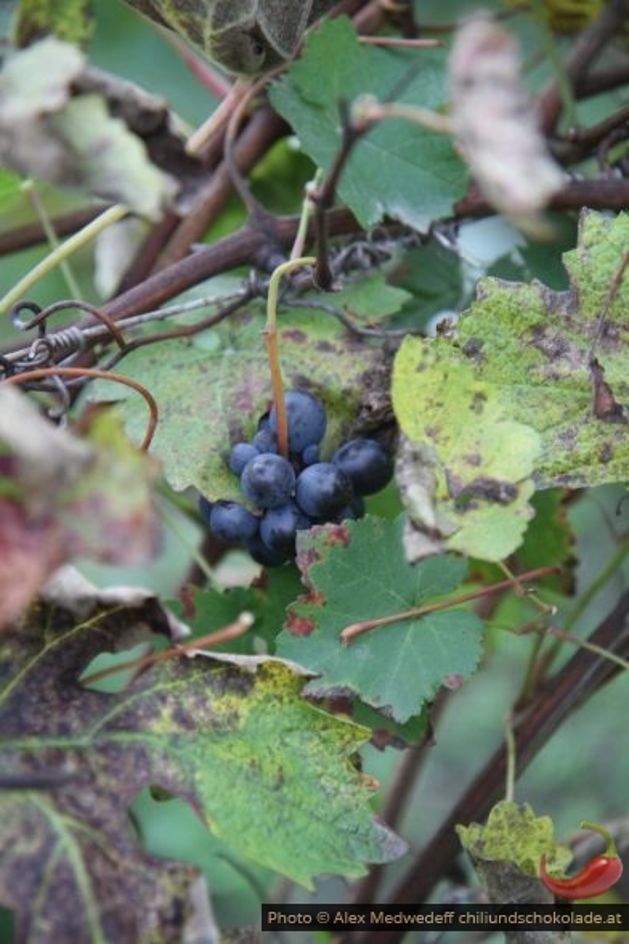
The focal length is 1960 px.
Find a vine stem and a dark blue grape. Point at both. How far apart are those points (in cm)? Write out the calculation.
Vine stem: at (443, 604), depth ~ 44.0 cm
Dark blue grape: at (302, 419), depth ~ 45.0 cm
Gap in the image plane ~ 5.2 cm
Depth gap = 45.0 - 44.0 = 1.0 cm
Distance = sqrt(gap in the image plane**2 + depth gap**2) = sqrt(5.2**2 + 1.0**2) = 5.3 cm
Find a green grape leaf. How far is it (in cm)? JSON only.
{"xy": [239, 390], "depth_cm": 46.8}
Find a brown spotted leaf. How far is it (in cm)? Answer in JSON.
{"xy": [369, 594], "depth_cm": 44.4}
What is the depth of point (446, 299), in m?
0.549
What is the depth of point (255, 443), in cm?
45.3
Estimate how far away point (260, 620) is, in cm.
47.9
